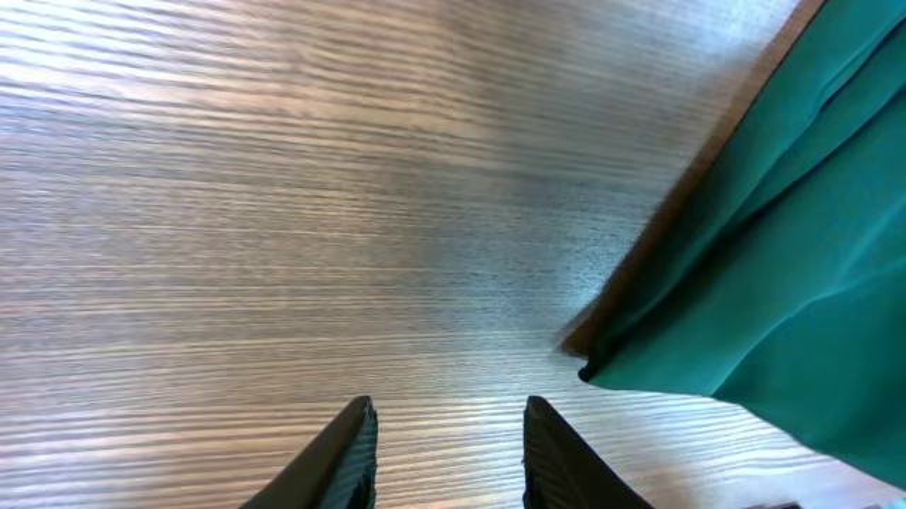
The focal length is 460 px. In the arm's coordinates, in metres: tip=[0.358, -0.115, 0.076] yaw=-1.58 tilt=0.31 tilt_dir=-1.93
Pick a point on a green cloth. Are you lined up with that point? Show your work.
Green cloth: at (756, 324)
Spot straight below the gripper: (383, 223)
Error right in the picture: about 0.178 m
Error up in the picture: about -0.067 m
Picture right, in the arm's axes = (cos(yaw), sin(yaw)) = (cos(-1.58), sin(-1.58)) = (-0.009, -1.000)
Picture up, in the arm's axes = (-sin(yaw), cos(yaw)) = (1.000, -0.009)
Move = error right * picture right + error up * picture up = 0.178 * (-0.009, -1.000) + (-0.067) * (1.000, -0.009) = (-0.069, -0.177) m
Target = tip + move = (0.358, -0.115) + (-0.069, -0.177) = (0.289, -0.292) m
Distance to move = sqrt((-0.069)^2 + (-0.177)^2) = 0.190 m
Lined up (within 0.02 m)? 0.190 >= 0.02, so no
